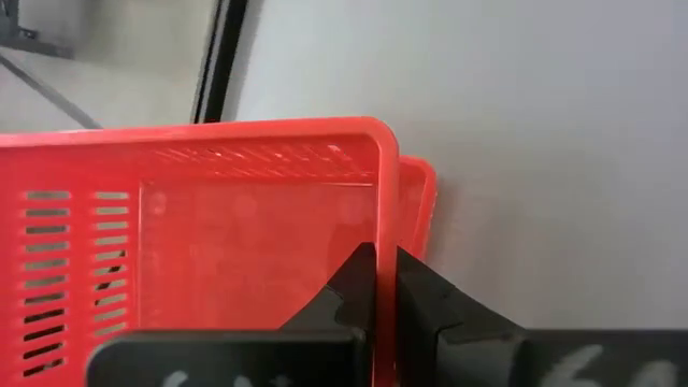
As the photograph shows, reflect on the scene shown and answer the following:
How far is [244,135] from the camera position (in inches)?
3.60

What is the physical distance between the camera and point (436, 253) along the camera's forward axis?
0.786ft

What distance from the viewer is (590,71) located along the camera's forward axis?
18.4cm

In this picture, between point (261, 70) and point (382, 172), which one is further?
point (261, 70)

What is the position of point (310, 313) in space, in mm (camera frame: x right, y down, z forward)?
(-7, 21, 63)

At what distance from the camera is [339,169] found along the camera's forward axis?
14.3cm

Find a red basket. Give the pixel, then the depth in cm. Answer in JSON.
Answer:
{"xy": [216, 237], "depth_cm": 19.0}

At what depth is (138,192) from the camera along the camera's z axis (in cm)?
20.0

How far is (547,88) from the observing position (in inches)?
7.67

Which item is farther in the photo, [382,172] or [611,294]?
[611,294]

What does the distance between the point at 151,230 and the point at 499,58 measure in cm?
22.8

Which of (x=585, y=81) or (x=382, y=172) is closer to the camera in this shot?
(x=382, y=172)

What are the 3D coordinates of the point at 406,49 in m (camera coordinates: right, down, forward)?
(0.041, -0.100, 0.236)

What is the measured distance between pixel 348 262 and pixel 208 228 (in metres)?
0.128

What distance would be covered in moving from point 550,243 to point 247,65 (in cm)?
28.0

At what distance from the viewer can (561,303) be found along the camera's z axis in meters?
0.203

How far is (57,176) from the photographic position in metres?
0.162

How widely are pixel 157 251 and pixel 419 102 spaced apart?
0.615 ft
